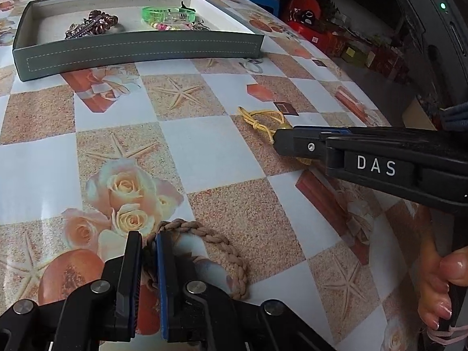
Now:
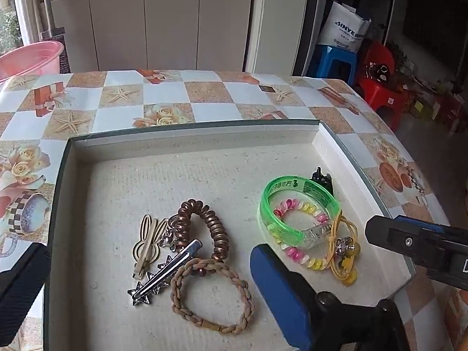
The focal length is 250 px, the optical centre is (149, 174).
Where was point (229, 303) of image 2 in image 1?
hidden
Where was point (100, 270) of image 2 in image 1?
[45, 43]
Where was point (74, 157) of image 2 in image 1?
[31, 13]
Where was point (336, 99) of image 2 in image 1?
out of view
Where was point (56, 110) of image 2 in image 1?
[16, 8]
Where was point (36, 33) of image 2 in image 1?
out of view
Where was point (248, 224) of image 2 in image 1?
[134, 24]
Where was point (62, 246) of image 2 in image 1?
[25, 32]
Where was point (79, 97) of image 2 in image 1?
hidden
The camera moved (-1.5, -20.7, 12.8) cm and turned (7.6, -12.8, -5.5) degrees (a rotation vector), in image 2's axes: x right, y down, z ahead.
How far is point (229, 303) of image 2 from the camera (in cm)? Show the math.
In image 1: hidden, so can't triangulate
Estimated depth ≈ 15.1 cm
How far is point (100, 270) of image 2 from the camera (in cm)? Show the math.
In image 1: (45, 43)
Lens distortion: too large to triangulate
Estimated depth ≈ 17.4 cm
